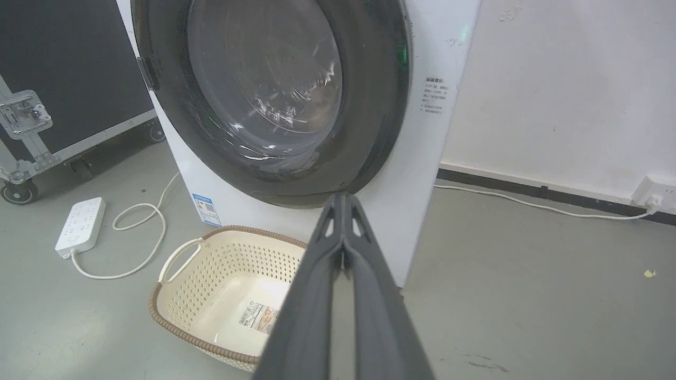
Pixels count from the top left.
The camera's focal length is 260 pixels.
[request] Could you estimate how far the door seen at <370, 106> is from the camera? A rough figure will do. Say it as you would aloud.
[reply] thirty-four centimetres
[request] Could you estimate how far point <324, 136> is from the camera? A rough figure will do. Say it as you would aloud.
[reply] forty-five centimetres
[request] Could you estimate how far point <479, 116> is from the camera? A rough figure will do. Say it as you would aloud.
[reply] eighty-three centimetres
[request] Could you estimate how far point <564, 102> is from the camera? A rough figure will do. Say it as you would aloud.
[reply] seventy-two centimetres
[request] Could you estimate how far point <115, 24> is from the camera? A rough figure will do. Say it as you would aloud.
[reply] ninety-four centimetres
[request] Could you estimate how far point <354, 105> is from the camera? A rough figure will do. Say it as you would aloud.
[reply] thirty-six centimetres
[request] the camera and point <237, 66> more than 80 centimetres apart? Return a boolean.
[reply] false
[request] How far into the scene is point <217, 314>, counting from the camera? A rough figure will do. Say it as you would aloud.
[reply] fifty-eight centimetres
